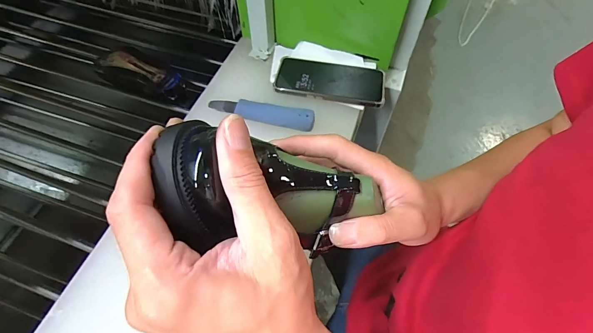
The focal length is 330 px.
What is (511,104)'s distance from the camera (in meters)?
1.969

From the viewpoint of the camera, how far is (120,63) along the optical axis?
0.572m

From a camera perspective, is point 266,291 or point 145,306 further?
point 266,291

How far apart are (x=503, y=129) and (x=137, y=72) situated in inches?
57.10

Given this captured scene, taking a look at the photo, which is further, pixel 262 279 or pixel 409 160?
pixel 409 160

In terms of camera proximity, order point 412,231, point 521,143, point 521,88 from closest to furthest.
point 412,231 → point 521,143 → point 521,88

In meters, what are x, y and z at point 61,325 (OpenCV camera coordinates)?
(-0.240, 0.162, 0.336)

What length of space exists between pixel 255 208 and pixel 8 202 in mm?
960

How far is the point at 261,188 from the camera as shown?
0.572ft

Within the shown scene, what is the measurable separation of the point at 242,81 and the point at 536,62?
214.3cm

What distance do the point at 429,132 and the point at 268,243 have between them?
1.352 meters

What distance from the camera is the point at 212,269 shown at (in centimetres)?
16.1

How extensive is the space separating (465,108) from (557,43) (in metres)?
1.165

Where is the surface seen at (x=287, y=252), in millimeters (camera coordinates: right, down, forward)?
(-5, 44, 168)

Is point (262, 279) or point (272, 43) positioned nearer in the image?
point (262, 279)

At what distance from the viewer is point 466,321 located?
23.4cm

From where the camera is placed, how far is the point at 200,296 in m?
0.149

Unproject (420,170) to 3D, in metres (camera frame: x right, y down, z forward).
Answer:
(0.502, 0.016, 1.330)

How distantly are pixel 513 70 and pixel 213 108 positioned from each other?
2.122 metres

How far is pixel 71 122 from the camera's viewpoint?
834 millimetres

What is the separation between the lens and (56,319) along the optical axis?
1.108 ft

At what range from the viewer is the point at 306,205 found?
9.09 inches

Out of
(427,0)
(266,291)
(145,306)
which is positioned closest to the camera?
(145,306)
